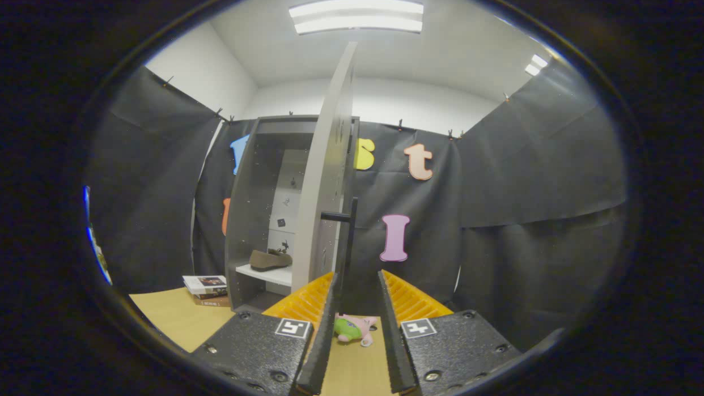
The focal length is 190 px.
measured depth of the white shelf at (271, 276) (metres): 0.52
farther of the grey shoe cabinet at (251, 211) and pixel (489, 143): pixel (489, 143)
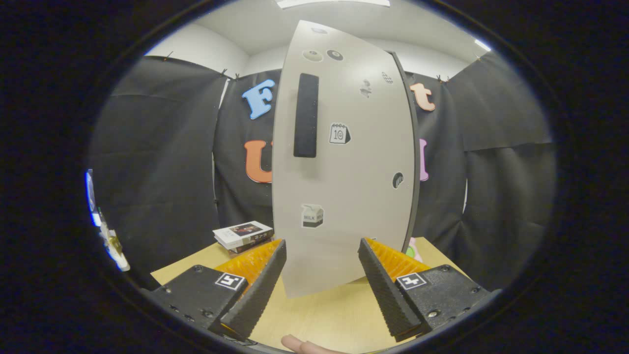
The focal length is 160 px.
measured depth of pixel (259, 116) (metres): 1.00
